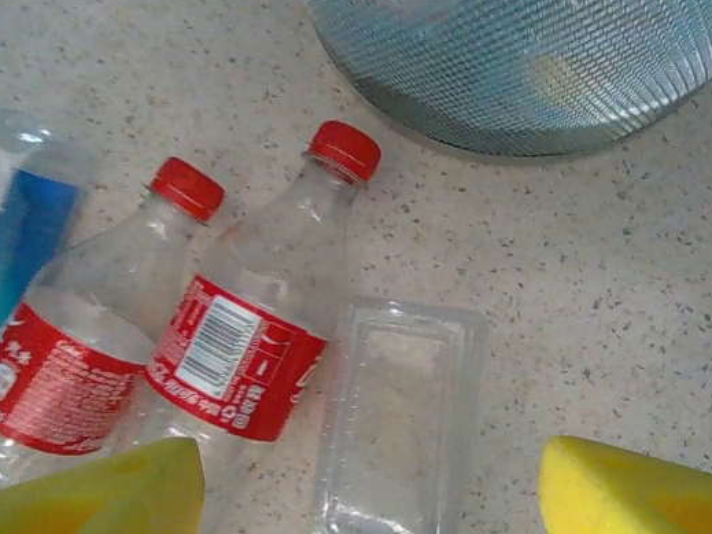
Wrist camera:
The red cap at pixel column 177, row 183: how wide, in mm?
18
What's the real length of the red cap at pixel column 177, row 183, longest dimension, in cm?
2.8
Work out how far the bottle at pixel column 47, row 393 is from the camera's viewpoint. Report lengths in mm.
204
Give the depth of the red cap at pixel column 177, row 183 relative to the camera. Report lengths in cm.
22.6
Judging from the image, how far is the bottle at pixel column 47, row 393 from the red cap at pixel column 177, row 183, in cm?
9.6
